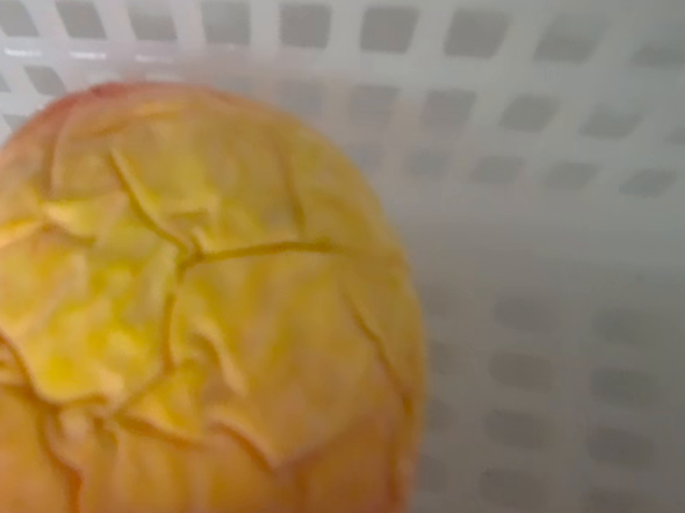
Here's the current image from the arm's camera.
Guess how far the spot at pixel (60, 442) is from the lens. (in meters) About 0.063 m.
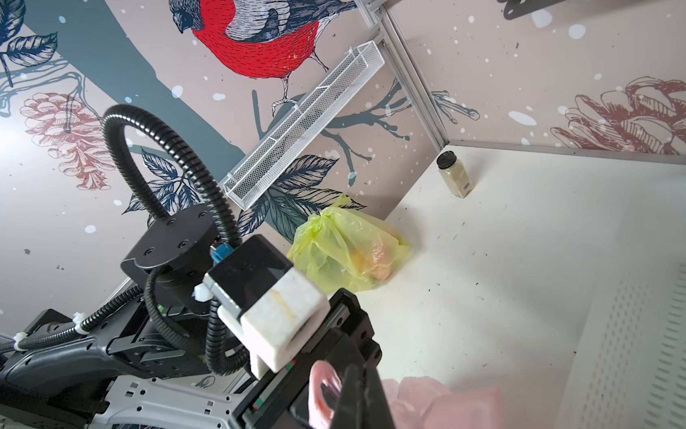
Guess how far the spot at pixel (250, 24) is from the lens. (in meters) About 0.611 m.
